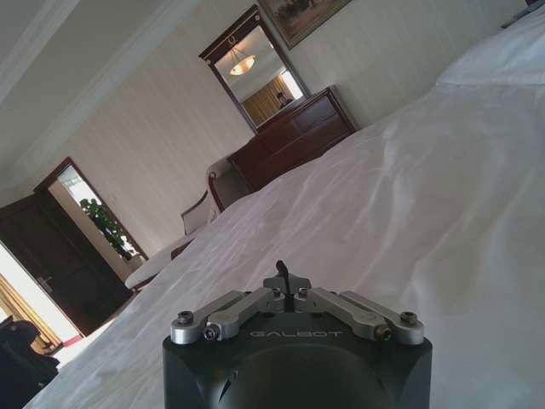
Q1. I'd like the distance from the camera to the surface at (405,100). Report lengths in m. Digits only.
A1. 3.03

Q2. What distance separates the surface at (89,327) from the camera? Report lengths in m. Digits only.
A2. 4.29

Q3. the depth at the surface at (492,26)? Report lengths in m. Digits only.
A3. 2.68

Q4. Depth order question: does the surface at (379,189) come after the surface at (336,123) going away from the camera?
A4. no

